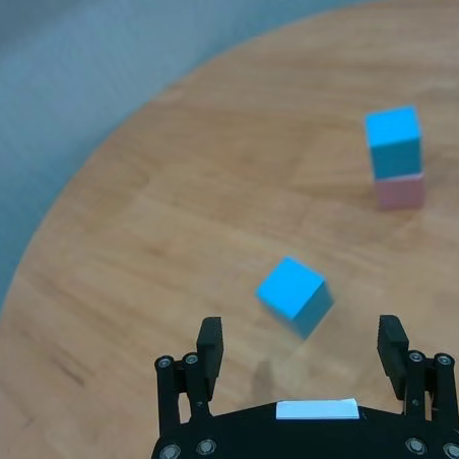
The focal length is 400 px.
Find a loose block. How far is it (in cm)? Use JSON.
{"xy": [297, 292], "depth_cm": 22.3}
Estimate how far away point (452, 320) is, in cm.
21.8
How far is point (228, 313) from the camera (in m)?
0.263
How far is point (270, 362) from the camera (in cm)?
23.4
